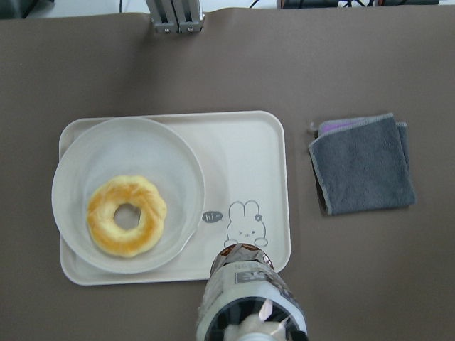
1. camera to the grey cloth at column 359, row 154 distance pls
17.9 in.
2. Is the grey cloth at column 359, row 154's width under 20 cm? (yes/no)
Yes.
